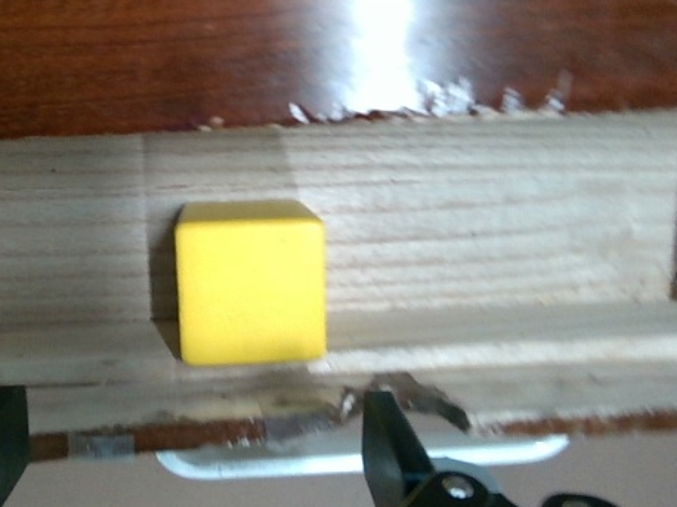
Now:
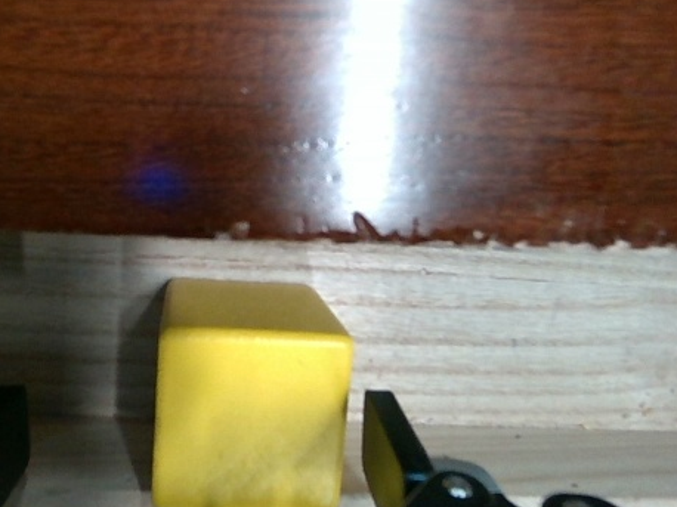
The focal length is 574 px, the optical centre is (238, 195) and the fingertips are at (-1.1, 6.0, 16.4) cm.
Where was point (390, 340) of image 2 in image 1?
[369, 241]
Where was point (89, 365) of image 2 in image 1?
[127, 279]
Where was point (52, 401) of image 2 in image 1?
[101, 310]
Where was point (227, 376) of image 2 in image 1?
[227, 256]
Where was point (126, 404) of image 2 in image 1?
[159, 308]
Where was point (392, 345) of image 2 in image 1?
[371, 244]
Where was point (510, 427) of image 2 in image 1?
[478, 307]
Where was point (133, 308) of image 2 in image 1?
[157, 229]
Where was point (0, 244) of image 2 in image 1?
[48, 187]
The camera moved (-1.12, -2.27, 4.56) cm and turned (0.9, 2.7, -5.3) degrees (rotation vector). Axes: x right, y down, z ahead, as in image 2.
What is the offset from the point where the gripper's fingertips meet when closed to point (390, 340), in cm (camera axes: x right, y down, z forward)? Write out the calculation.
Same point in image 1: (369, 241)
Lens distortion: small
With the camera's turn undone = (369, 241) rotated by (-0.9, -2.7, 5.3) degrees = (336, 260)
Disparity in y = 260 - 340 = -80 px
Pixels from centre = 260 - 195 = 65 px
Depth = (focal length · move down - pixels from centre · move ahead) / disparity = (574 · (-2.27) - 65 · 4.56) / (-80) = (-1302.98 - 296.4) / (-80) = -1599.38 / (-80) = 20.0 cm
Right of the camera = (x - centre x) · depth / focal length = (390 - 238) · 20.0 / 574 = 5.3 cm
Down from the camera = (y - centre y) · depth / focal length = (340 - 195) · 20.0 / 574 = 5.1 cm
From the fingertips = (right, down, depth) - fingertips = (5.3, 5.1, 20.0) - (-1.1, 6.0, 16.4) = (6.4, -0.9, 3.6) cm
Between the fingers? no
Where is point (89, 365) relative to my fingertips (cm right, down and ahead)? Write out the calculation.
Same point in image 1: (127, 279)
Lens distortion: small
With the camera's turn undone = (127, 279) rotated by (-0.9, -2.7, 5.3) degrees = (91, 277)
Disparity in y = 277 - 365 = -88 px
Pixels from centre = 277 - 195 = 82 px
Depth = (focal length · move down - pixels from centre · move ahead) / disparity = (574 · (-2.27) - 82 · 4.56) / (-88) = (-1302.98 - 373.92) / (-88) = -1676.9 / (-88) = 19.1 cm
Right of the camera = (x - centre x) · depth / focal length = (89 - 238) · 19.1 / 574 = -5.0 cm
Down from the camera = (y - centre y) · depth / focal length = (365 - 195) · 19.1 / 574 = 5.7 cm
From the fingertips = (right, down, depth) - fingertips = (-5.0, 5.7, 19.1) - (-1.1, 6.0, 16.4) = (-3.9, -0.3, 2.7) cm
Between the fingers? no
